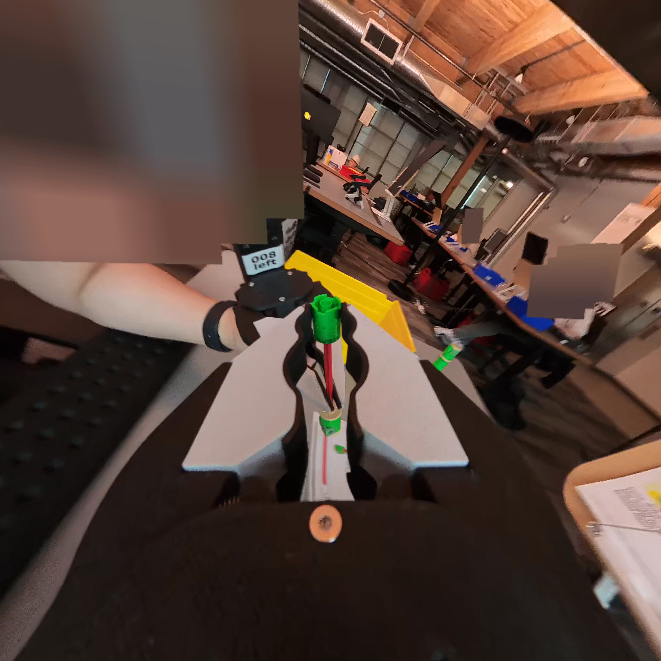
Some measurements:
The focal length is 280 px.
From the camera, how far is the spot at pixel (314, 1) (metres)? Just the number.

4.523

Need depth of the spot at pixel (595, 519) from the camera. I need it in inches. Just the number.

12.6

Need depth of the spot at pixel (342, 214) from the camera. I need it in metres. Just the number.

1.651

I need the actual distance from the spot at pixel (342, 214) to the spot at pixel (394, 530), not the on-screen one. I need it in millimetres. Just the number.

1758

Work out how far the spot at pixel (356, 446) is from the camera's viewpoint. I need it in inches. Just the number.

2.8

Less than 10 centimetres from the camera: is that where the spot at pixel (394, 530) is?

Yes

